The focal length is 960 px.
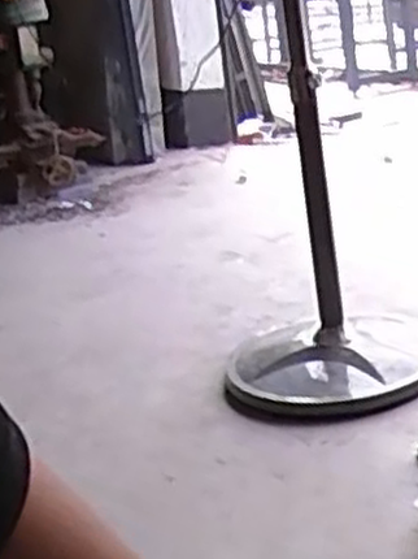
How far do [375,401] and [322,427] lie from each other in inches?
4.62

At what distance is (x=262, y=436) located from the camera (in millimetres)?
1794

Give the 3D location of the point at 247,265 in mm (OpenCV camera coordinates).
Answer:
(109, -39, 2729)

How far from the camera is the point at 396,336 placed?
6.927 feet

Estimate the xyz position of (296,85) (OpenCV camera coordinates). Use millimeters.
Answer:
(165, -367, 1799)

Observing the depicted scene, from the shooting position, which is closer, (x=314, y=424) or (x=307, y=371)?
(x=314, y=424)

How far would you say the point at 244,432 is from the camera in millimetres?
1817

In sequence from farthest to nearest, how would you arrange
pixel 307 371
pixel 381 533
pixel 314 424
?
1. pixel 307 371
2. pixel 314 424
3. pixel 381 533

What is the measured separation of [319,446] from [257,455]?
0.118 m

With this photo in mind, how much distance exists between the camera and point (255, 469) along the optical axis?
1620 mm

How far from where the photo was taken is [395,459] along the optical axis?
5.203 ft

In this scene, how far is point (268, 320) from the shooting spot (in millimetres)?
2253

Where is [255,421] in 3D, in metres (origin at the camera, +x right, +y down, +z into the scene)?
(0.089, 0.266, 1.857)

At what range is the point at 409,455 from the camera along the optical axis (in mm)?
1581

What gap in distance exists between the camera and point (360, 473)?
5.177 ft

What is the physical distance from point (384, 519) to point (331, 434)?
0.922 feet

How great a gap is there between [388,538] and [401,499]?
86mm

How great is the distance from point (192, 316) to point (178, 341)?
0.132 m

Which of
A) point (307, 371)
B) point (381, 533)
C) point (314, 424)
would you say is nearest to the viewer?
point (381, 533)

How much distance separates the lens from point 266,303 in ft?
7.891

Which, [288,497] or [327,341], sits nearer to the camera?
[288,497]

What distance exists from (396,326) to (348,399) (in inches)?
14.14

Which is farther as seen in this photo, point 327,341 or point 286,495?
point 327,341
